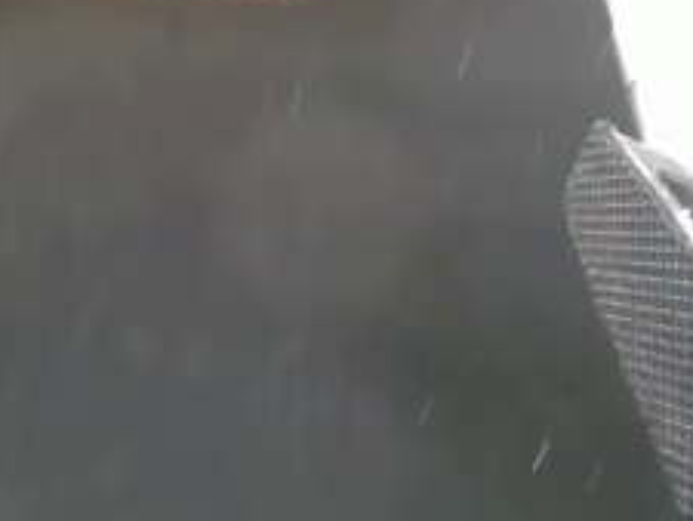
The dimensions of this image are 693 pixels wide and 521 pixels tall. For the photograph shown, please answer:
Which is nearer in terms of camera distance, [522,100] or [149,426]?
[149,426]

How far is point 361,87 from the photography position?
0.455 m

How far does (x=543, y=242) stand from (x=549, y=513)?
112mm

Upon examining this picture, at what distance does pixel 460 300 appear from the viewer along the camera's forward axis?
42.4 centimetres

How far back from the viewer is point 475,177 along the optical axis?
0.451 metres

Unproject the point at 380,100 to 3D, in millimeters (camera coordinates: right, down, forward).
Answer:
(13, -71, 455)

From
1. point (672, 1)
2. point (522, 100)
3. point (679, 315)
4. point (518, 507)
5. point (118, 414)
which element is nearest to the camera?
point (679, 315)

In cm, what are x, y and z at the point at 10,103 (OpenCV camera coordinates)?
(-14.2, -6.7, 40.5)

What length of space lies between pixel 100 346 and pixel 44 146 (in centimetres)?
9.0

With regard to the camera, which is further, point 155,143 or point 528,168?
point 528,168

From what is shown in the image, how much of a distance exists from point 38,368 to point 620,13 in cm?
32.6

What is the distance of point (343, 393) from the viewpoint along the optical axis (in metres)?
0.394

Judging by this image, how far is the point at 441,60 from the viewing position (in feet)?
1.551

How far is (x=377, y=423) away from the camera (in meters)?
0.393

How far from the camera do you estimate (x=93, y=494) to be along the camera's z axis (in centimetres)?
35.3

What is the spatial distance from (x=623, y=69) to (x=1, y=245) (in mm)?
299

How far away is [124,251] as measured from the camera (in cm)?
39.3

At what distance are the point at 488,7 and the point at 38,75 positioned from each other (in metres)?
0.216

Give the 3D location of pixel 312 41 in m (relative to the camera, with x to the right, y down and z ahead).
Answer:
(-0.016, -0.100, 0.458)

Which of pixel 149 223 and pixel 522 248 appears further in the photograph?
pixel 522 248

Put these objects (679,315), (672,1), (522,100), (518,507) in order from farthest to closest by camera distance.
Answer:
1. (672,1)
2. (522,100)
3. (518,507)
4. (679,315)

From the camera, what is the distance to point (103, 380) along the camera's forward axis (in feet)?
1.213

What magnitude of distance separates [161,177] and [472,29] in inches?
6.70
